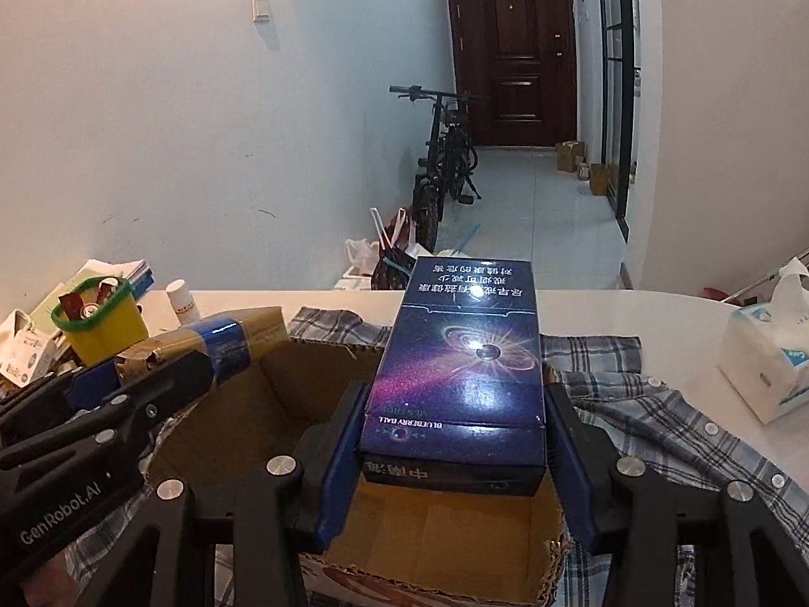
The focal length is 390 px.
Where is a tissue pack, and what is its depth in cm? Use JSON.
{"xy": [783, 328], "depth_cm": 23.6}
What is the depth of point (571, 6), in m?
2.85
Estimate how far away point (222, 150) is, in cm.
90.9
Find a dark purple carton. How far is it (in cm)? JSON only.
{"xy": [453, 417], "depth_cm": 10.1}
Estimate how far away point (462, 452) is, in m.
0.09
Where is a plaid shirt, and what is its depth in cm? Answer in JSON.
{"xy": [649, 420], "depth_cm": 26.6}
